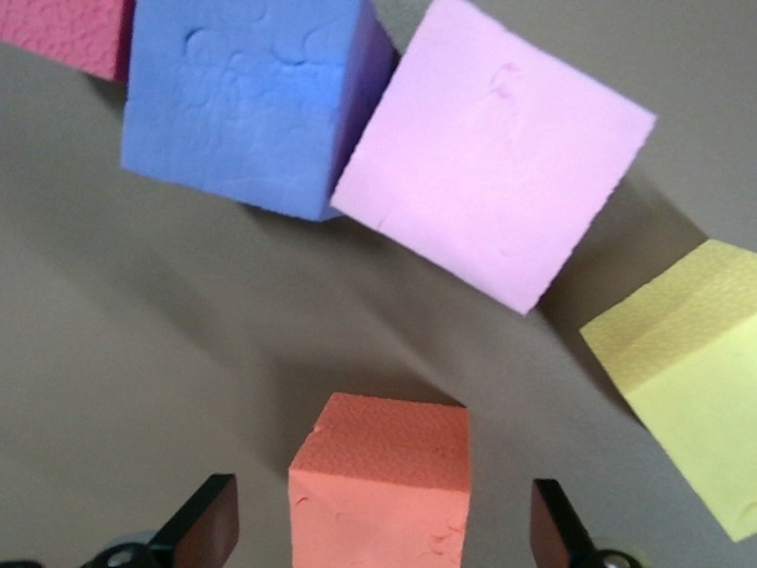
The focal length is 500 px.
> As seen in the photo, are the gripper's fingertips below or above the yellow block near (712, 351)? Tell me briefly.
In the photo, the gripper's fingertips are below the yellow block near (712, 351).
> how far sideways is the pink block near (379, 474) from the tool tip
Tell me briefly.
Should be 0.2 centimetres to the left.
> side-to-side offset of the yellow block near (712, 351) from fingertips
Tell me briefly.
9.3 centimetres to the right, roughly.
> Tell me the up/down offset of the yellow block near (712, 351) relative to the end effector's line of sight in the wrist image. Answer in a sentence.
I'd say 5.4 centimetres up.
